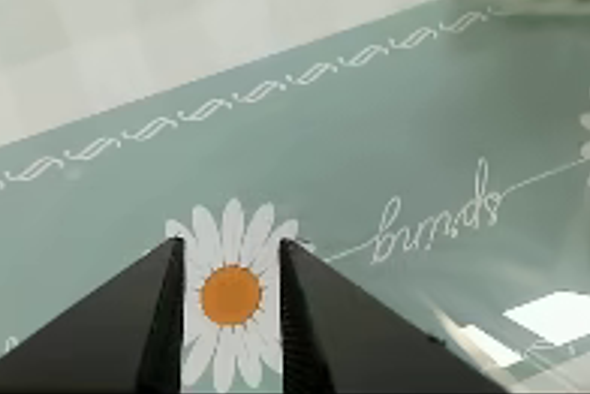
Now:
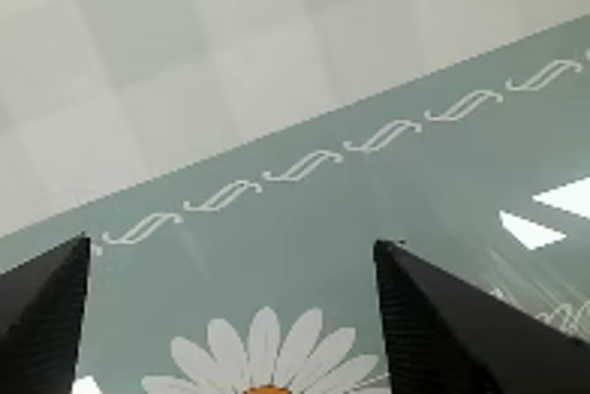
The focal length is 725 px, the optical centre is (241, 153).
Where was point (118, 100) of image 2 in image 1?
[138, 36]
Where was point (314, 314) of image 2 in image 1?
[268, 208]
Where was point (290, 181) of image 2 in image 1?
[250, 102]
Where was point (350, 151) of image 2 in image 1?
[290, 83]
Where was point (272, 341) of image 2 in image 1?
[238, 227]
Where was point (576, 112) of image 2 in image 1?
[438, 65]
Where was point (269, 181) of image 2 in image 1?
[236, 101]
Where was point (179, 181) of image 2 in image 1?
[175, 97]
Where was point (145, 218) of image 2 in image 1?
[152, 122]
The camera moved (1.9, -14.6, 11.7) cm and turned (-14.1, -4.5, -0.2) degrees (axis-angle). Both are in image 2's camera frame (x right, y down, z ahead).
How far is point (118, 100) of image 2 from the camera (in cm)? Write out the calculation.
Match in image 1: (138, 36)
Lens distortion: small
With the camera's turn undone = (138, 36) rotated by (14.1, 4.5, 0.2) degrees = (191, -157)
Parallax in y = -157 - 100 = -257 px
Pixels from centre = -157 - 153 = -310 px
Depth = (focal length * move down - pixels from centre * move ahead) / parallax = (725 * (-14.6) - (-310) * 11.7) / (-257) = (-10585 - (-3627)) / (-257) = -6958 / (-257) = 27.1 cm
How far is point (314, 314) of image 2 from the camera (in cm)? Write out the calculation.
Match in image 1: (268, 208)
Lens distortion: small
With the camera's turn undone = (268, 208) rotated by (14.1, 4.5, 0.2) degrees = (326, 28)
Parallax in y = 28 - 314 = -286 px
Pixels from centre = 28 - 153 = -125 px
Depth = (focal length * move down - pixels from centre * move ahead) / parallax = (725 * (-14.6) - (-125) * 11.7) / (-286) = (-10585 - (-1462.5)) / (-286) = -9122.5 / (-286) = 31.9 cm
